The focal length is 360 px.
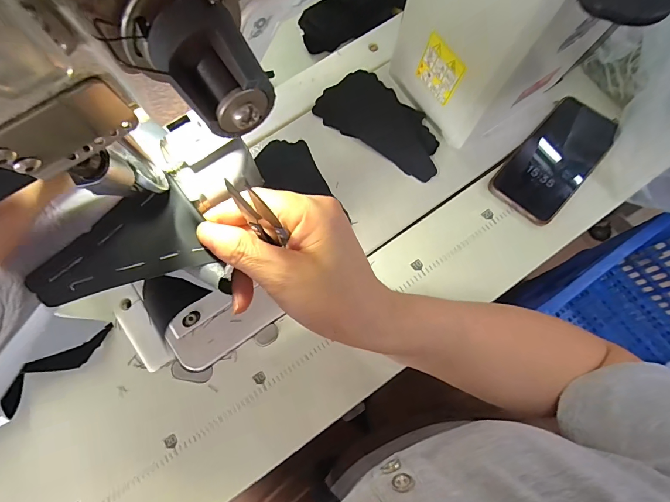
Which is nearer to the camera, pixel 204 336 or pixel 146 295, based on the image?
pixel 146 295

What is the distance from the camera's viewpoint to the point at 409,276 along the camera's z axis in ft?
1.26

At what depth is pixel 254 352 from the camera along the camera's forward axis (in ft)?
1.20

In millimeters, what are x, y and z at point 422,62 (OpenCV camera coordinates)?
(89, -193, 368)

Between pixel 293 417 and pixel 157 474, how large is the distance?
136mm

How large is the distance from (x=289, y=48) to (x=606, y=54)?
15.03 inches

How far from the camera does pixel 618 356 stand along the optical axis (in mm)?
278

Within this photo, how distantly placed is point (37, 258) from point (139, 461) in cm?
24.7

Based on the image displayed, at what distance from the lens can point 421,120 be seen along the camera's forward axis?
16.39 inches

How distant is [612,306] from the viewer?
82.1 centimetres

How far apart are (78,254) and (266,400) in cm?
22.4

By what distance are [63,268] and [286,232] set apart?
12.6 centimetres

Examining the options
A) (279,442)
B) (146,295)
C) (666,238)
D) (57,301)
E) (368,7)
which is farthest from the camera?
(666,238)

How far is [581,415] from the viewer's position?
9.86 inches

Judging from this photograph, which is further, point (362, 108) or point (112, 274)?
point (362, 108)

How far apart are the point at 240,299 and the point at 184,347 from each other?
0.617ft

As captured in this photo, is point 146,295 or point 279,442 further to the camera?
point 279,442

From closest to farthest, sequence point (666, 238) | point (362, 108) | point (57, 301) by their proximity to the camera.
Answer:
point (57, 301)
point (362, 108)
point (666, 238)

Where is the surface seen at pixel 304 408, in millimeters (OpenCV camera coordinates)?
(-29, 154, 352)

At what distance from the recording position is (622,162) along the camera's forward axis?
15.57 inches

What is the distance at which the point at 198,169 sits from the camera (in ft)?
0.71

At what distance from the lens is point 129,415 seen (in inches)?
13.92

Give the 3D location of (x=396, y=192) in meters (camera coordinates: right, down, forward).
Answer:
(0.069, -0.066, 0.407)
